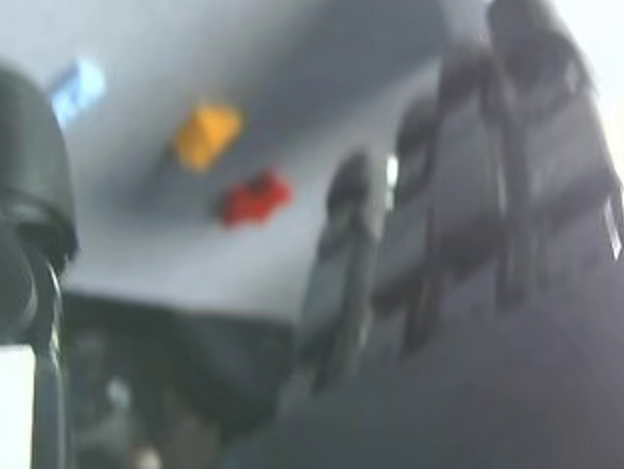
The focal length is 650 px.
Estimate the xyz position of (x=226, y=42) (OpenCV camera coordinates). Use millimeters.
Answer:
(-46, -104, 362)

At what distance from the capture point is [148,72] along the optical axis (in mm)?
355

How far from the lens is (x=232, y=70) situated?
1.269 ft

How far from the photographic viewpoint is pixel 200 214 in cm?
52.5

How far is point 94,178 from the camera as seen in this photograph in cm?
41.6

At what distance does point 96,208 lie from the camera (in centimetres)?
44.7

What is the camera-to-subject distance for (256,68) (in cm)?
39.4

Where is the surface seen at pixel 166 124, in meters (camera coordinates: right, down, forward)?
(-0.087, -0.066, 0.402)

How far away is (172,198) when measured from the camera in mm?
484

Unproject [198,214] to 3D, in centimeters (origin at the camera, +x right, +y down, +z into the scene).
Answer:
(-8.9, -1.6, 52.2)

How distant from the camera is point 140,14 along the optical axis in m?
0.317

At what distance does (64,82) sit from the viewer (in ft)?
1.072
